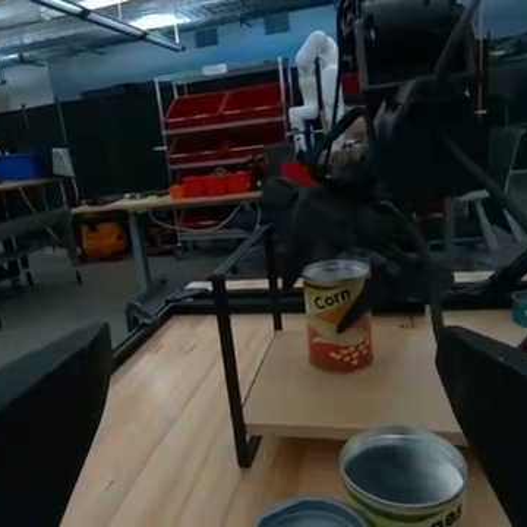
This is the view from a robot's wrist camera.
Prompt: displacement to the can at pixel (404, 467), fingertip origin, gripper axes
Response: right by 8.0 centimeters, down by 13.9 centimeters, forward by 11.3 centimeters

